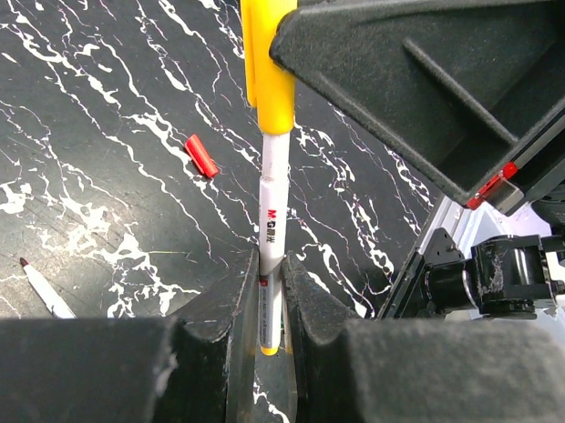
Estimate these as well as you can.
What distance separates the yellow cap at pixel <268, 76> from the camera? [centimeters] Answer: 9.7 cm
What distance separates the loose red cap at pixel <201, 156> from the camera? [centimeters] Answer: 33.1 cm
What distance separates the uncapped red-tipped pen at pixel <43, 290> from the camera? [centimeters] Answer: 23.3 cm
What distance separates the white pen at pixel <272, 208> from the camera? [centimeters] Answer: 12.5 cm
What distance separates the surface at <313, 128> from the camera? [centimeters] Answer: 44.6 cm
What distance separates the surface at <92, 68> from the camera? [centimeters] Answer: 30.4 cm
